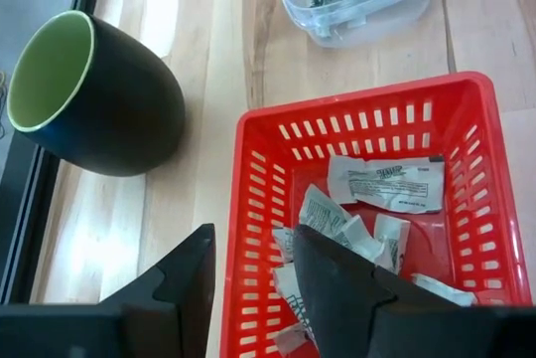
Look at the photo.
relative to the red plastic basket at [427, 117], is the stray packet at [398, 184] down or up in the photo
down

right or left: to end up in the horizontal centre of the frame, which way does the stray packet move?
left

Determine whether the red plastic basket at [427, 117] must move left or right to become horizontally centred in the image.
left

